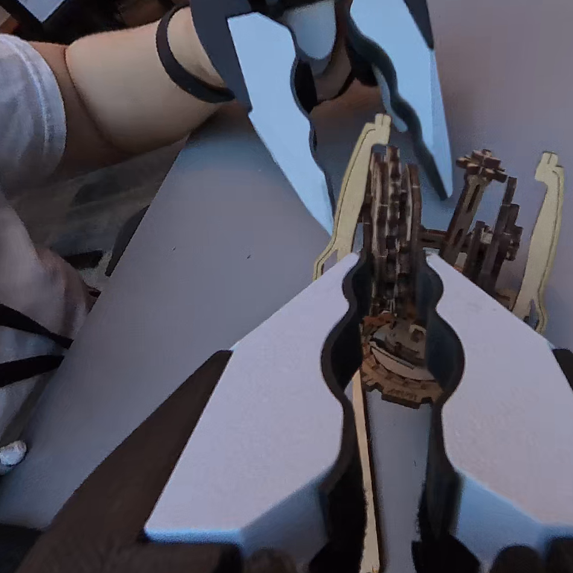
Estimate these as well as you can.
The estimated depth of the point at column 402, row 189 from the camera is 138 mm.
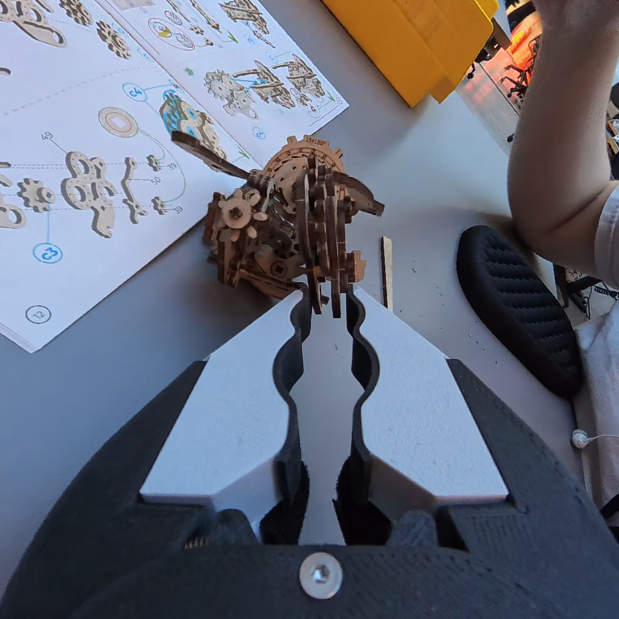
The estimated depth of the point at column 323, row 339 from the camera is 192 mm.
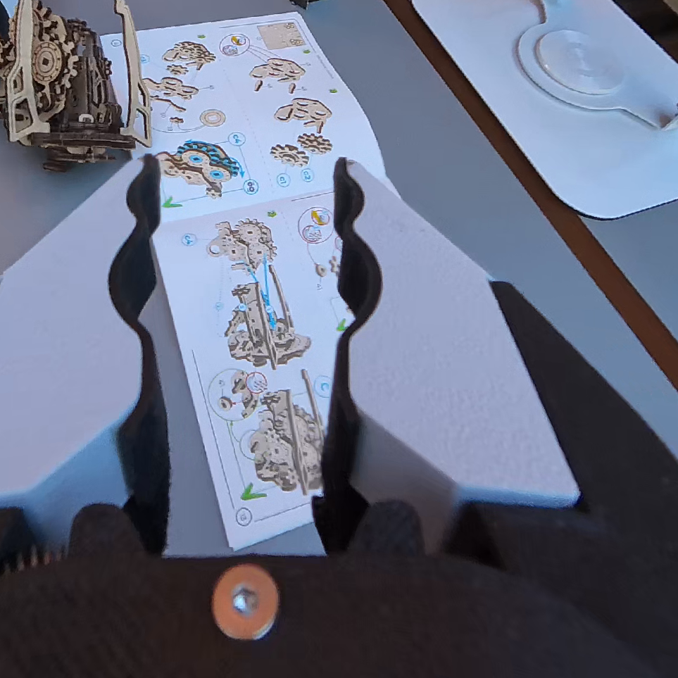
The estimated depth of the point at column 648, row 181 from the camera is 369 mm.
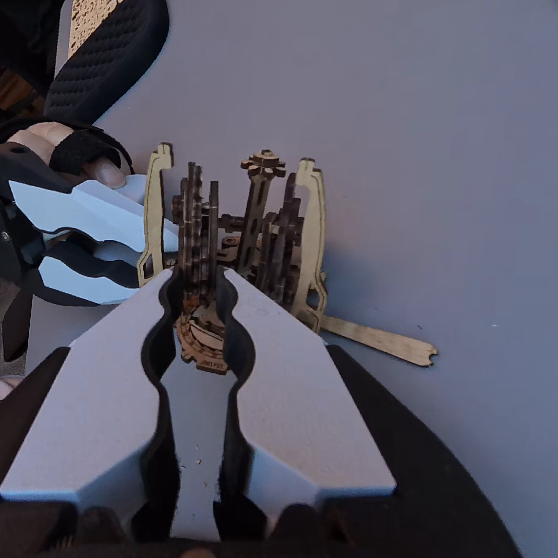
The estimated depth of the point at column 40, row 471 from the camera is 58 mm.
